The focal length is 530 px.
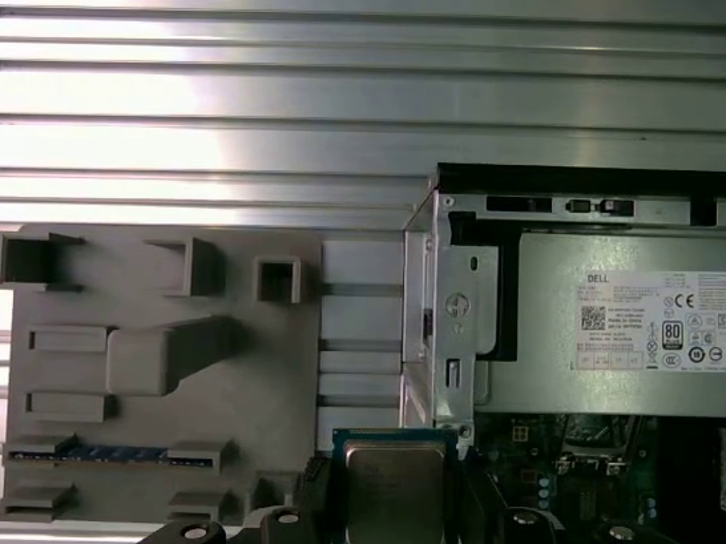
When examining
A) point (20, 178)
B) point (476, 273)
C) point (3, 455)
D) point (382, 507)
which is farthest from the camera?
point (20, 178)

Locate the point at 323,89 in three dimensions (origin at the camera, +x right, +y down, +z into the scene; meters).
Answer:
(-0.029, -0.134, 0.386)

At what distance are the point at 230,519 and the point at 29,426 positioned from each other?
0.16m

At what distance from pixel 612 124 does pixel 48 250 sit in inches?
16.44

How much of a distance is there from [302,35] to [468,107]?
0.438 ft

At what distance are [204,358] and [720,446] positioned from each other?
13.26 inches

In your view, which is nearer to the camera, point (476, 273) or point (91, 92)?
point (476, 273)

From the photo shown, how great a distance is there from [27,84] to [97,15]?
0.240ft

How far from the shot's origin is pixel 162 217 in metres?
0.38

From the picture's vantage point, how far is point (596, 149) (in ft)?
1.26

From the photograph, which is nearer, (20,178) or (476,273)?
(476,273)

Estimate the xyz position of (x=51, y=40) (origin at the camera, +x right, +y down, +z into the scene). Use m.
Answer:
(-0.232, -0.172, 0.388)

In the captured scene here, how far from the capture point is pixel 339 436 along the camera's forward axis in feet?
0.51

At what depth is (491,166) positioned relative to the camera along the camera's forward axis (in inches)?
8.31

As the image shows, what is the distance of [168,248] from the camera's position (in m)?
0.37

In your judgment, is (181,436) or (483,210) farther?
(181,436)

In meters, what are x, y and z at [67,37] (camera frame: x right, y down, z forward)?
(-0.220, -0.174, 0.388)

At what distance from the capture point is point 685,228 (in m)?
0.22

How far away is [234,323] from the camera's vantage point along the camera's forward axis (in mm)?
373

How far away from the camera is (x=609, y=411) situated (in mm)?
221

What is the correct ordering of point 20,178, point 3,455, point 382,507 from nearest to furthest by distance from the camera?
point 382,507 < point 3,455 < point 20,178

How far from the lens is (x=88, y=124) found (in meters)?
0.39

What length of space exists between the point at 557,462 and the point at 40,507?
1.151 ft
